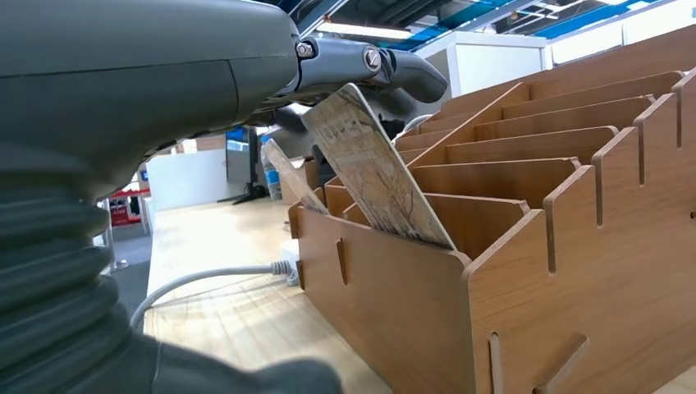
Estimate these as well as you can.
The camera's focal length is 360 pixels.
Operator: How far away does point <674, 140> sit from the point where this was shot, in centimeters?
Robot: That's 12.8 centimeters.
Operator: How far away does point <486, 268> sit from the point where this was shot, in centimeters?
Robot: Roughly 9.5 centimeters from the viewpoint.
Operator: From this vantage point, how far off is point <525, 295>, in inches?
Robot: About 4.0 inches.
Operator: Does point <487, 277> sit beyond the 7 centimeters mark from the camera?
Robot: yep
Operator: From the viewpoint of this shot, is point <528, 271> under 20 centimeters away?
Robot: yep
